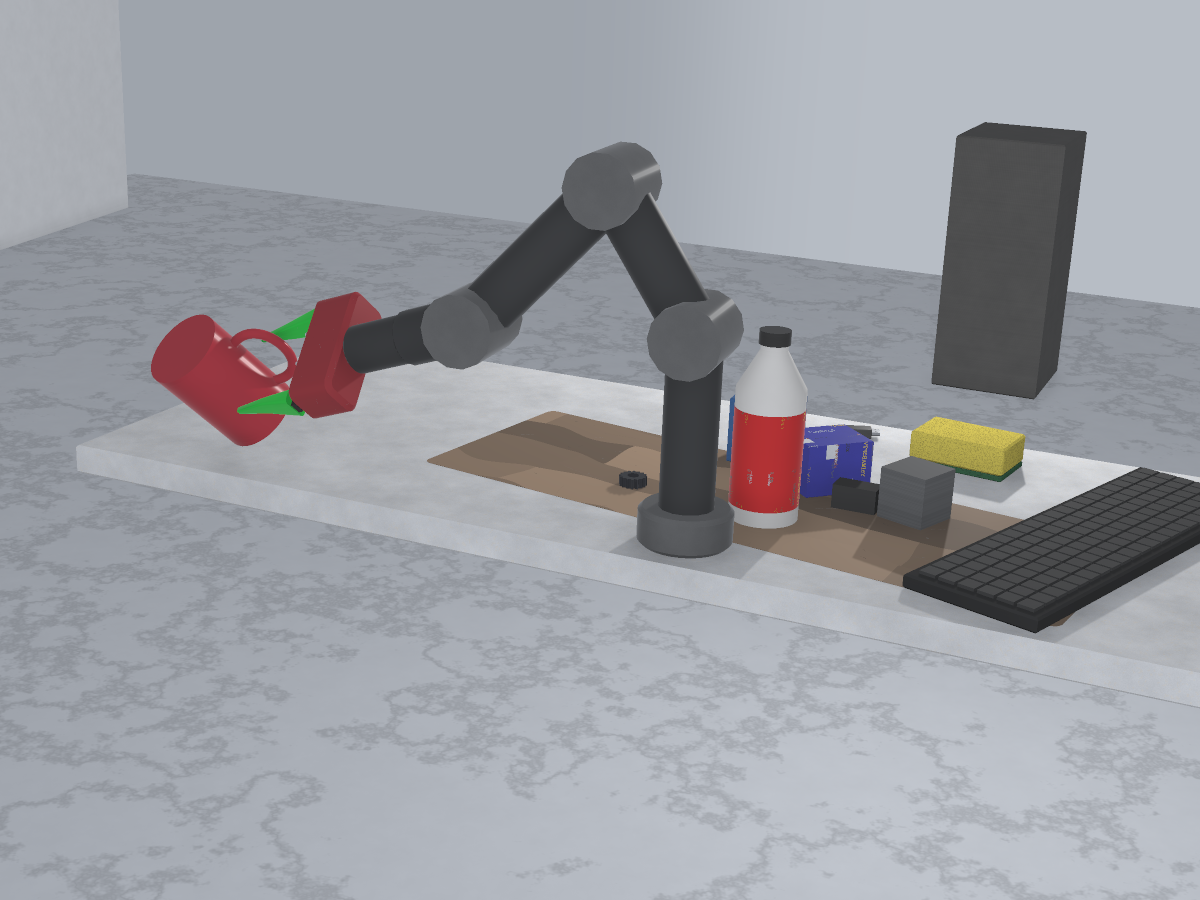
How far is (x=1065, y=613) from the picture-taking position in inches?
56.52

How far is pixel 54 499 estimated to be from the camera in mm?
3704

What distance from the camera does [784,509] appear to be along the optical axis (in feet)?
5.286

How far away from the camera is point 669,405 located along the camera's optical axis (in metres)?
1.516

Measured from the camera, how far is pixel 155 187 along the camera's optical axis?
7256mm

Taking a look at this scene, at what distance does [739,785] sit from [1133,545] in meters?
1.196

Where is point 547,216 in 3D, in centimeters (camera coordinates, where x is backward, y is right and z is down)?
(-149.5, -4.5, -20.2)

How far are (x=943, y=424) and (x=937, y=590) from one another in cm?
39.9

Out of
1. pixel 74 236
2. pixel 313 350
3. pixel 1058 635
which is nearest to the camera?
pixel 1058 635

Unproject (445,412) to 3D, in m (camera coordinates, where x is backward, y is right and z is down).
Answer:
(-1.920, -0.172, -0.042)

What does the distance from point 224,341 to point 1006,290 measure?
132.25 inches

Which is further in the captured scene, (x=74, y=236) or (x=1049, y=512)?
(x=74, y=236)

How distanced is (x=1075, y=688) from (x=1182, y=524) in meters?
1.464

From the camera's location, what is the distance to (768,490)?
160.0 cm

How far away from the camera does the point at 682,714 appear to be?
2.861 m

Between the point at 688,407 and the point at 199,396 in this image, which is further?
the point at 199,396

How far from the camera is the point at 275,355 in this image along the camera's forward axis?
15.920ft
